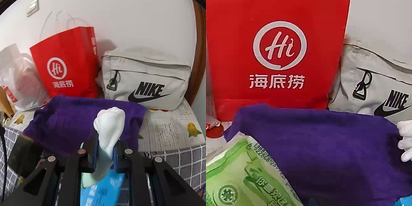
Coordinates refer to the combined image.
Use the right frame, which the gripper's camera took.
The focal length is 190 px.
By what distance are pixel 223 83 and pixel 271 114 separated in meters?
0.104

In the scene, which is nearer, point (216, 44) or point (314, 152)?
point (216, 44)

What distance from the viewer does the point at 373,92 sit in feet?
1.367

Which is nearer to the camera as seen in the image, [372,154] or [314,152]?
[314,152]

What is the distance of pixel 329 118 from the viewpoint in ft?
1.298

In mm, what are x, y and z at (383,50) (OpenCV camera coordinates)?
(192, -138, 443)

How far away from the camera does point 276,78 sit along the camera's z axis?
0.328 meters

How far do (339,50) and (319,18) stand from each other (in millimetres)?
71

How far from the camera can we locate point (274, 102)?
0.354m

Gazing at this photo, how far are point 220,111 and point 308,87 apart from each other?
0.173m

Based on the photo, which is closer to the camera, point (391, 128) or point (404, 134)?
point (404, 134)

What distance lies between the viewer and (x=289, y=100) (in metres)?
0.361

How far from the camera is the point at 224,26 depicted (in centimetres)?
24.9

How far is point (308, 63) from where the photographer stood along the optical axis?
33.0 centimetres

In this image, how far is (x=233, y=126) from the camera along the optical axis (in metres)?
0.290

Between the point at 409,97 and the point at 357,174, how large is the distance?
11.20 inches

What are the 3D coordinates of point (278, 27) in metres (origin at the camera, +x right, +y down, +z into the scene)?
(-0.039, -0.118, 0.278)

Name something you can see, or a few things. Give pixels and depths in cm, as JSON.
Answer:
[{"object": "purple towel", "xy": [331, 155], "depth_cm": 33.9}, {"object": "red paper bag", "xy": [275, 47], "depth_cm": 29.4}]
